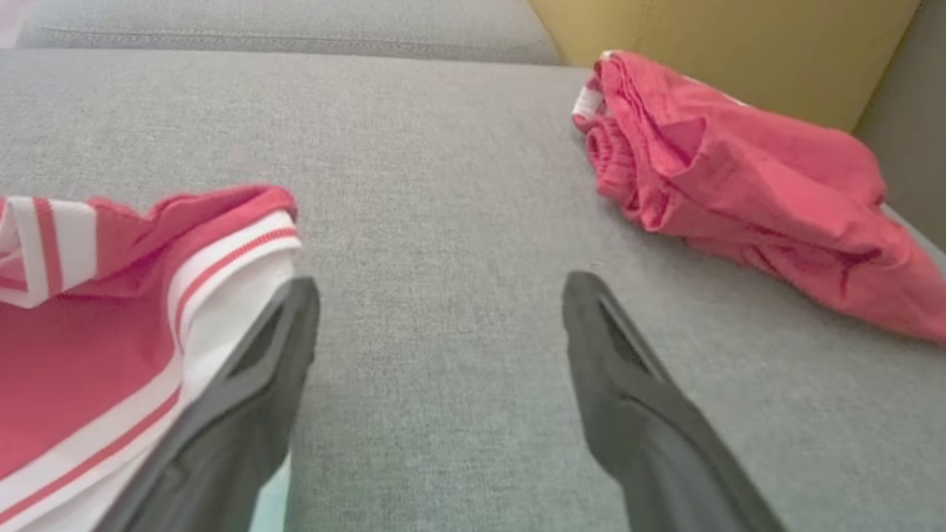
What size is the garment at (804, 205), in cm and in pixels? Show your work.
True size ≈ 18.1 cm
Opposite edges: (575, 108), (931, 260)
Size in pixels = sqrt((931 - 575)^2 + (260 - 108)^2) = 387 px
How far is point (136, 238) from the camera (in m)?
0.17
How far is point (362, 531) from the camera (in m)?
0.16
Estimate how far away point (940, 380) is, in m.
0.23
